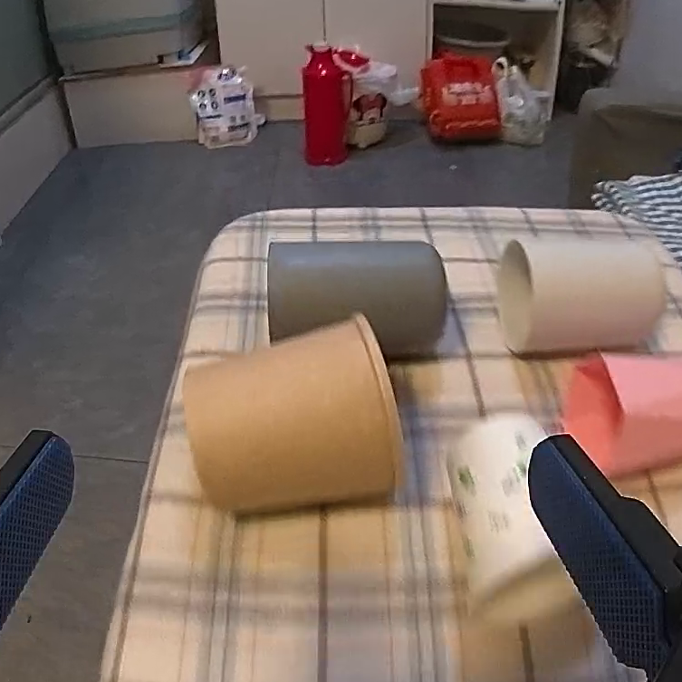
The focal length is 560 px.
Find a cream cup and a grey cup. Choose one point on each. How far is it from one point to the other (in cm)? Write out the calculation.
Cream cup: at (583, 294), depth ≈ 29.9 cm
Grey cup: at (357, 294), depth ≈ 30.8 cm
Gap across the image ≈ 13.6 cm
Depth gap = 30.8 - 29.9 = 0.9 cm
Straight-line distance = sqrt(gap across the image^2 + depth gap^2) = sqrt(13.6^2 + 0.9^2) = 13.6 cm
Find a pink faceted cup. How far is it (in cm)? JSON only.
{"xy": [647, 412], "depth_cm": 23.0}
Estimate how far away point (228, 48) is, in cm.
179.0
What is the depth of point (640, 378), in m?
0.242
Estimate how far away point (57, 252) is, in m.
1.396
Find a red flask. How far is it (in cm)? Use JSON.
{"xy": [325, 104], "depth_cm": 154.9}
